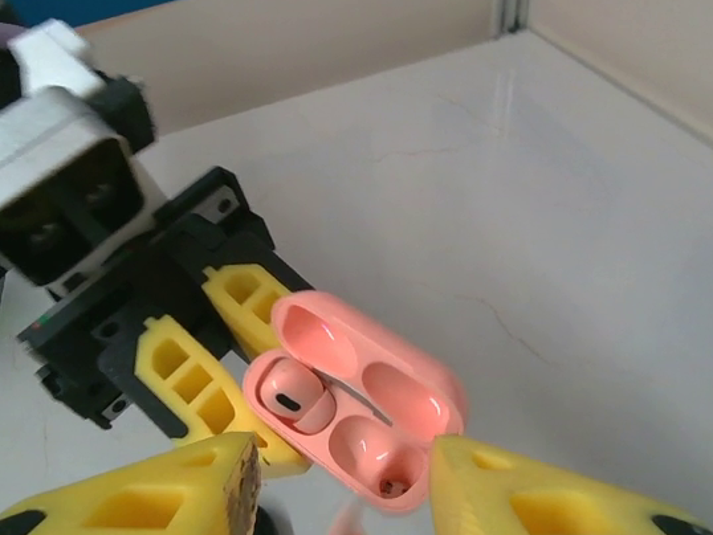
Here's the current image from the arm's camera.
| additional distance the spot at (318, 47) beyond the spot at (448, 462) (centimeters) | 64.3 |
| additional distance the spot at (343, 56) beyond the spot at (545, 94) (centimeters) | 12.4 |
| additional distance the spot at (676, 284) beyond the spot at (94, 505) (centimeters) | 35.2 |
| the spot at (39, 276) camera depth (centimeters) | 14.1 |
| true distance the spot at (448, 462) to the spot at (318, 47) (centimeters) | 72.8 |
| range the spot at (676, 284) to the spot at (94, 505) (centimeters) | 45.4 |
